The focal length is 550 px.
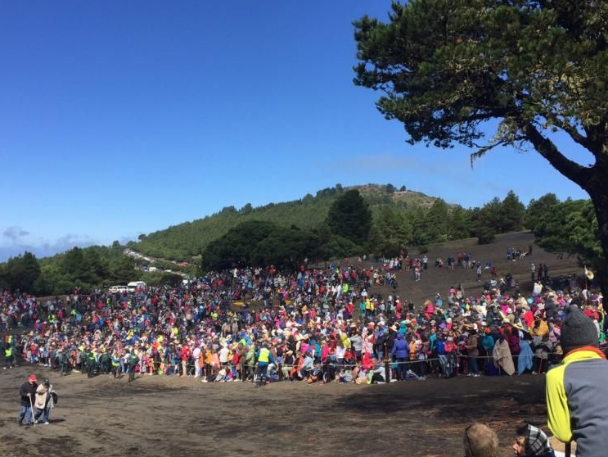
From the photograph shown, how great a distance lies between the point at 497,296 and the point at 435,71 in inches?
630

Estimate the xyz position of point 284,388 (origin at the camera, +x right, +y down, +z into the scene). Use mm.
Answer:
(-659, 5390, 18345)

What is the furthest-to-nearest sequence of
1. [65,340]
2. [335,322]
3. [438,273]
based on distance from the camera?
[438,273] → [65,340] → [335,322]

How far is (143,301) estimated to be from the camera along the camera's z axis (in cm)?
4559

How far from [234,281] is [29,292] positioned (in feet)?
119

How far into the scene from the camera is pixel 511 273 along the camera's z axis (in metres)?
41.3

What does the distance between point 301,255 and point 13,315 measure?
92.9 ft

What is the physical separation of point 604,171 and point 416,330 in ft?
28.7

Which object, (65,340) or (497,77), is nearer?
(497,77)

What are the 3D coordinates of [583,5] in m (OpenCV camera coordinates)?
(5.56, -4.44, 10.87)

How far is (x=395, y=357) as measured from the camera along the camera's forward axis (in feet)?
56.2

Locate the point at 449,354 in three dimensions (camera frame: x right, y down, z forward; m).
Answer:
(4.39, 3.79, 16.39)

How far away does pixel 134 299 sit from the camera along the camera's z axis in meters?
49.3

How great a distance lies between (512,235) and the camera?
6663 centimetres

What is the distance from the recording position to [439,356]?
54.4 feet

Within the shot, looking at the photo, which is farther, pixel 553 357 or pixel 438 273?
pixel 438 273

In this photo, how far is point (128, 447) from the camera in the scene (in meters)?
12.0

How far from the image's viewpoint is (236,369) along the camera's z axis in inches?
855

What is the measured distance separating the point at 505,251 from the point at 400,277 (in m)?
14.2

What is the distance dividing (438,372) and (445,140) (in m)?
7.25

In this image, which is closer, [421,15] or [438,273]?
[421,15]

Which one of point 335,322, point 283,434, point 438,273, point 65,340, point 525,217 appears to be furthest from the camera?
point 525,217

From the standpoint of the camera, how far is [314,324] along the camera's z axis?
22.8m
